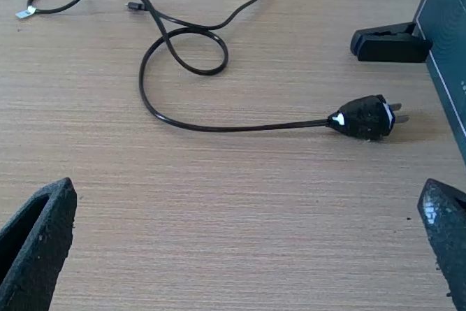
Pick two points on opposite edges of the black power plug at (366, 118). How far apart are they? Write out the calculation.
True size ≈ 3.3 cm
Edge pixels: (357, 99), (377, 139)
Size in the image = √((377 - 357)² + (139 - 99)²) = 45 px
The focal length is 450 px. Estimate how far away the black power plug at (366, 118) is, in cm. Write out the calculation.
Distance = focal length × true size / size in the image = 450 × 3.3 / 45 = 33.0 cm
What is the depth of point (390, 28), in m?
0.386
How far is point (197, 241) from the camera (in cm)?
28.8
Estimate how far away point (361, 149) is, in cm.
33.8
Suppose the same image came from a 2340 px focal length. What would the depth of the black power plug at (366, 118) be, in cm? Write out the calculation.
Distance = focal length × true size / size in the image = 2340 × 3.3 / 45 = 171.6 cm
